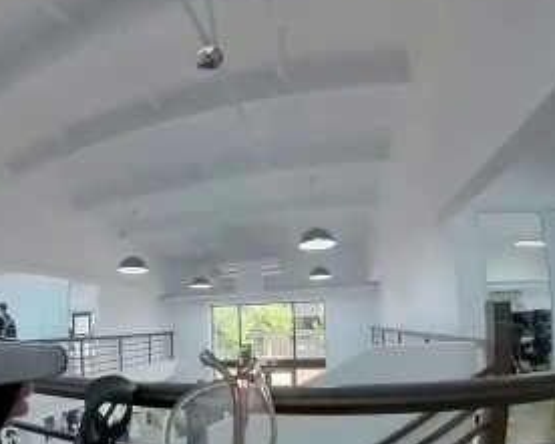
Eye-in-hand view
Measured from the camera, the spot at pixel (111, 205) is 4.80 m away.
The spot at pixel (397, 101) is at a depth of 3.50 m.
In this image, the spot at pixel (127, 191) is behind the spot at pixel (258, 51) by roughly 1.73 m.
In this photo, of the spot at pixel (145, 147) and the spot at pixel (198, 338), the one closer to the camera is the spot at pixel (145, 147).
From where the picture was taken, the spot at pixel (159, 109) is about 3.36 m away.
